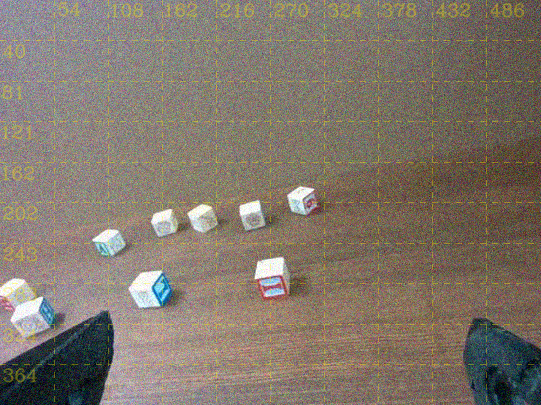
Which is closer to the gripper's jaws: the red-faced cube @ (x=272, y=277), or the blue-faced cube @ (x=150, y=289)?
The red-faced cube.

